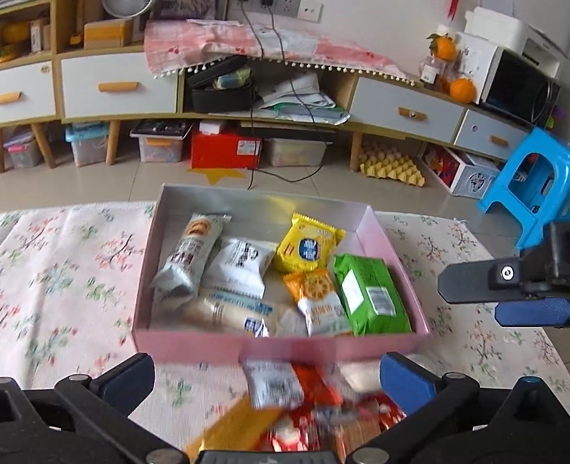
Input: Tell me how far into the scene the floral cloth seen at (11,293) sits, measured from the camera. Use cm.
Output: 26.6cm
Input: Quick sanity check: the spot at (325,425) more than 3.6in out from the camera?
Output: Yes
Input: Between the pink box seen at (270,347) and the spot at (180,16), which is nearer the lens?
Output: The pink box seen at (270,347)
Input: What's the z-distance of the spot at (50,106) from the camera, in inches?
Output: 33.4in
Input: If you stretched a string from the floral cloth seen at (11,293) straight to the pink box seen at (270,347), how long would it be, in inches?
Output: 10.4in
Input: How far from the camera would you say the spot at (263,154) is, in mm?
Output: 1216mm
